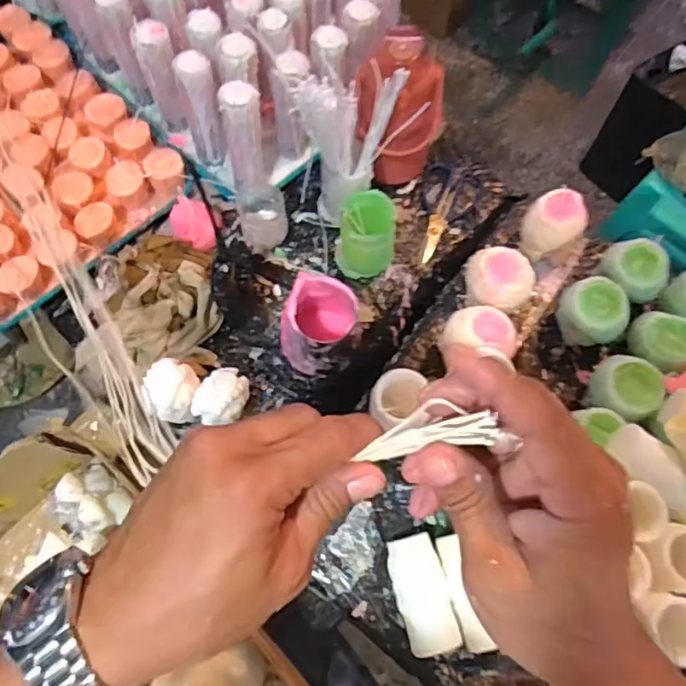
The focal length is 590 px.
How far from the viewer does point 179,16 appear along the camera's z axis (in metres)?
0.781

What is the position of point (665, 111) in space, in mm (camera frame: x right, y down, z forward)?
(855, -613, 1550)

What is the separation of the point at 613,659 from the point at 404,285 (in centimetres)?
60.0

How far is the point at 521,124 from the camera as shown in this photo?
192.4 cm

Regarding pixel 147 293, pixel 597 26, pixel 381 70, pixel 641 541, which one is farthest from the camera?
pixel 597 26

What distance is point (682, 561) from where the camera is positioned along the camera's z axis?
0.571m

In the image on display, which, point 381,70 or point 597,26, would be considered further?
point 597,26

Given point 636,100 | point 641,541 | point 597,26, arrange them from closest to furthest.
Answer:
point 641,541
point 636,100
point 597,26

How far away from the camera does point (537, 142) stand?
1.898 m

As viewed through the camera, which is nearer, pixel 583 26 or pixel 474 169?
pixel 474 169

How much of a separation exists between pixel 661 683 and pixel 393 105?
0.613m

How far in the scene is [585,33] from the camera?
6.116 feet

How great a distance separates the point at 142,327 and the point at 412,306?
364 millimetres

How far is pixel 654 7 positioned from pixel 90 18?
2283mm

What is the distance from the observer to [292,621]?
4.602ft

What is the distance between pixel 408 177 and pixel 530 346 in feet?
1.004

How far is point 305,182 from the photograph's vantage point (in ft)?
2.723

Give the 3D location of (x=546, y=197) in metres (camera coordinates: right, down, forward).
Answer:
(0.261, -0.186, 0.750)

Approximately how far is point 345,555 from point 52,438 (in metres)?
0.399

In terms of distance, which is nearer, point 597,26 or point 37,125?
point 37,125

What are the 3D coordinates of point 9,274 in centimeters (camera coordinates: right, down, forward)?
(-41.9, -8.6, 73.6)

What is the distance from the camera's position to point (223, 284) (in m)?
0.679

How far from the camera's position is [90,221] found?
2.565 feet
